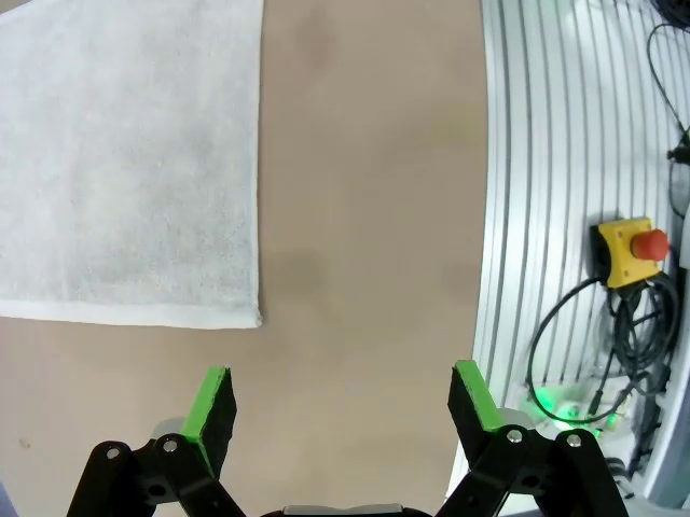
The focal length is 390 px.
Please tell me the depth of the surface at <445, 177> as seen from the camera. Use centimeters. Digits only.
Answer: 29
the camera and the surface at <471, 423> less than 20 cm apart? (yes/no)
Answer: Yes
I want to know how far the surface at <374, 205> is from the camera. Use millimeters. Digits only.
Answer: 295
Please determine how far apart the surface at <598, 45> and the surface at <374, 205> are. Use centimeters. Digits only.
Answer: 44
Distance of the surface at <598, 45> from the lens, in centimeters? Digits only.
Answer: 40
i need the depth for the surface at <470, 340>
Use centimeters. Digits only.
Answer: 31
